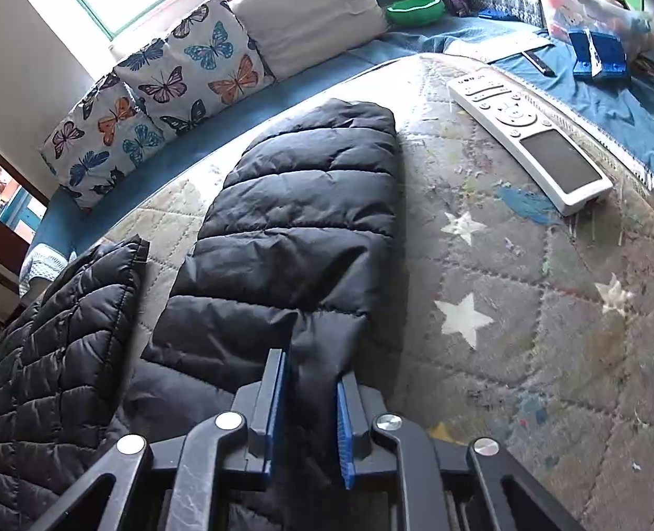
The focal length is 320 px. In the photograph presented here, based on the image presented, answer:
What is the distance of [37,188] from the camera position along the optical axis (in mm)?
1371

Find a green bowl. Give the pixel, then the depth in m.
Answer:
(415, 10), 1.039 m

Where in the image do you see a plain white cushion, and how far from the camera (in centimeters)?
(311,14), 107.7 centimeters

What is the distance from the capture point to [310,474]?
4.15 inches

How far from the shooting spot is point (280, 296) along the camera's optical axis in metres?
0.141

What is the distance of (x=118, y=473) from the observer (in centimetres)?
4.9

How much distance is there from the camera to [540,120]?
17.0 centimetres

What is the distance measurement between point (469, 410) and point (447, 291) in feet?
0.195

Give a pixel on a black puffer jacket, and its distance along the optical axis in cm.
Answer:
[300, 222], 16.4 cm

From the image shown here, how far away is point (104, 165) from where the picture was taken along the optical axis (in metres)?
1.227

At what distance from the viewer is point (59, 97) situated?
109.5 cm

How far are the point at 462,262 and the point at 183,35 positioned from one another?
1.447 meters

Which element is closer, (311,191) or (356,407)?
(356,407)

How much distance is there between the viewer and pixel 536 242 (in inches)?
5.83

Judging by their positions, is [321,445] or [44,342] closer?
[321,445]

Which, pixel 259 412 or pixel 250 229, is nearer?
pixel 259 412

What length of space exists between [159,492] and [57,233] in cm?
154.6

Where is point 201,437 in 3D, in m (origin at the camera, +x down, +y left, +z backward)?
(0.042, 0.030, -0.067)

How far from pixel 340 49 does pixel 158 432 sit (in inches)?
58.16

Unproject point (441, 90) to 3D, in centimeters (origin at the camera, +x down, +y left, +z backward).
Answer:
(-15.7, -10.5, -24.8)
